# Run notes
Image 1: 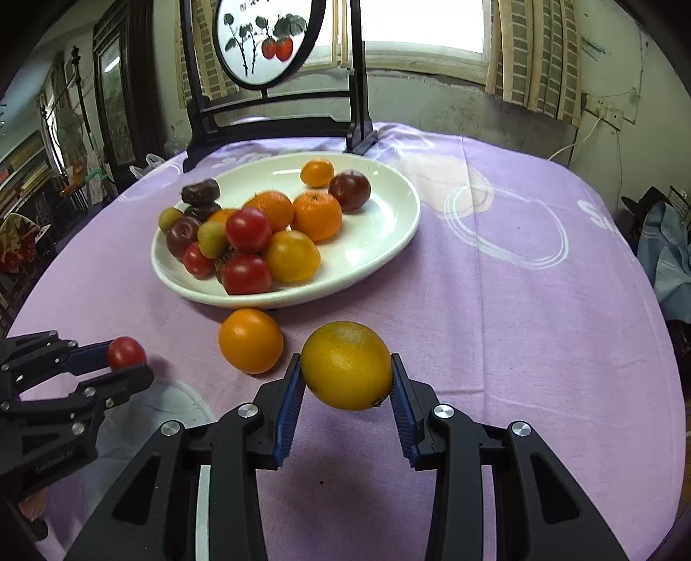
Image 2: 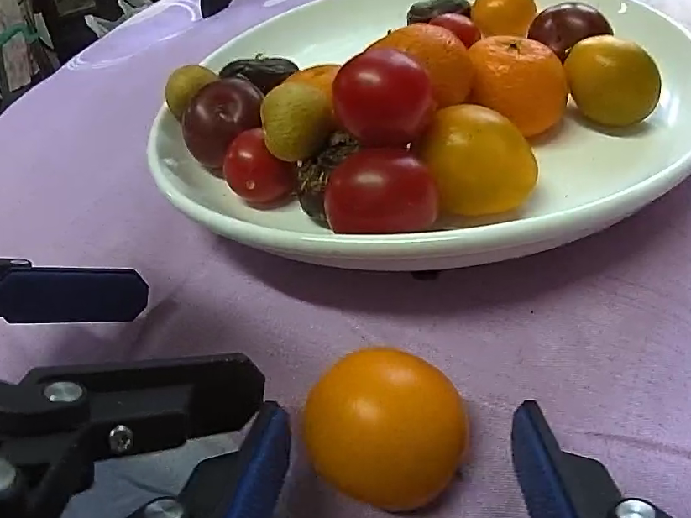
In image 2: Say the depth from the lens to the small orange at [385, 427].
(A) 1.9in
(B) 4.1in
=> B
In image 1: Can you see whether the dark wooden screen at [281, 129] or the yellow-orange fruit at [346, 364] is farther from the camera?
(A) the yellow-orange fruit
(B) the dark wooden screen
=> B
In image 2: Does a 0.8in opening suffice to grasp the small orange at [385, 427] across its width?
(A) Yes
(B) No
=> B
